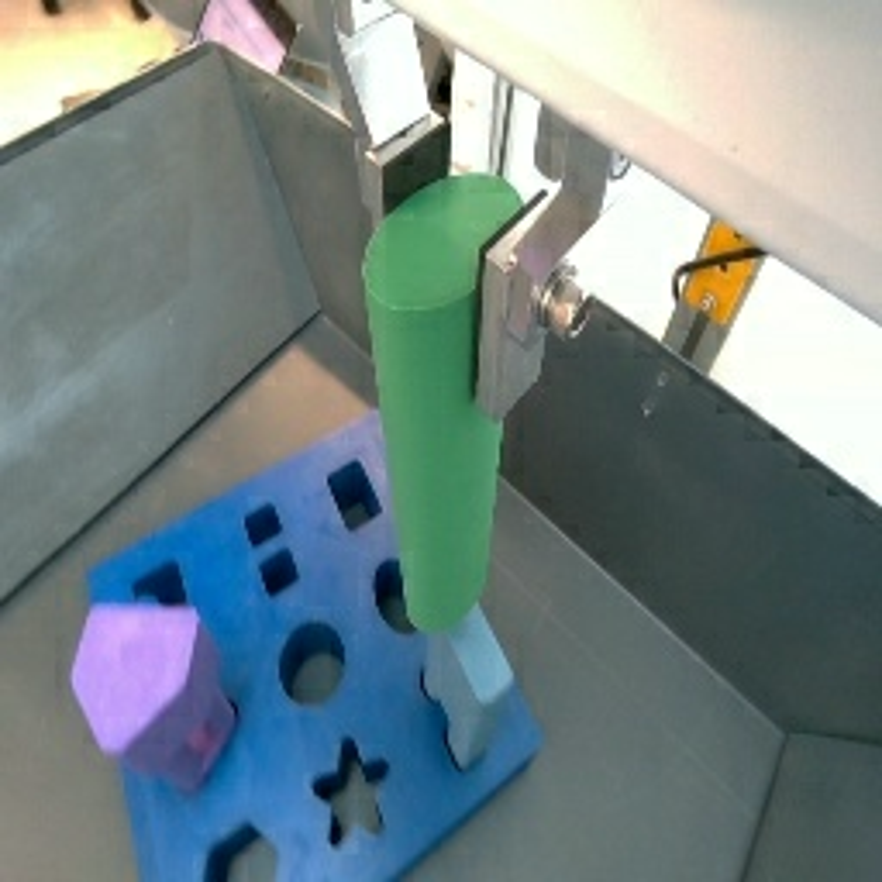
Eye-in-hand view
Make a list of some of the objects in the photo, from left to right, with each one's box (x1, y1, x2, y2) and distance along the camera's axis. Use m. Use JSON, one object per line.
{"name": "purple hexagonal block", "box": [72, 603, 234, 792], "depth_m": 0.244}
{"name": "blue shape sorter board", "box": [90, 413, 541, 882], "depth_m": 0.386}
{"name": "light blue block", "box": [424, 606, 513, 768], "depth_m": 0.253}

